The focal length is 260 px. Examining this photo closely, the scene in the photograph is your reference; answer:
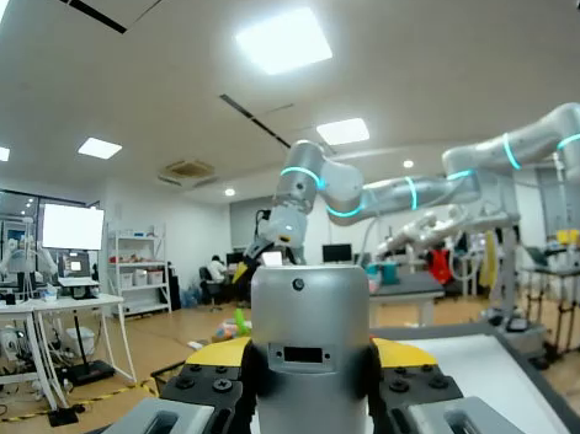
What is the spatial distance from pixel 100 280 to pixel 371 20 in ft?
17.95

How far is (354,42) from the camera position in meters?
1.75

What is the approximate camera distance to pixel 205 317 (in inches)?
161.89

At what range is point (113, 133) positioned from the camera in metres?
2.74

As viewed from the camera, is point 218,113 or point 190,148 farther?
point 190,148

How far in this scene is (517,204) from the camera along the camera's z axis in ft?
10.70

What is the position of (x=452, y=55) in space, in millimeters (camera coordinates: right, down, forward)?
(1413, -1502, 1687)

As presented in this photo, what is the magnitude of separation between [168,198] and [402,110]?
468.6 cm

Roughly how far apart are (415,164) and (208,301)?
492.6 cm

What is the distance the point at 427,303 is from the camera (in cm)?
136.8

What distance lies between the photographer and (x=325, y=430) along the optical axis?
0.256ft

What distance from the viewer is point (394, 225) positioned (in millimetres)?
4730

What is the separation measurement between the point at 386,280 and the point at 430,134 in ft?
8.48

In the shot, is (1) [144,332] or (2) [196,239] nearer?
(1) [144,332]

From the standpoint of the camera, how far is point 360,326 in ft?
0.30

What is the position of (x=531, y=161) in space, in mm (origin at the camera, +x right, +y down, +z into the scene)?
(612, -156, 445)

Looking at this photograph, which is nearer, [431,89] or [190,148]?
[431,89]

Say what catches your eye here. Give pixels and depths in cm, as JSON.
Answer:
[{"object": "probe", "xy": [310, 392], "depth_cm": 8.2}]
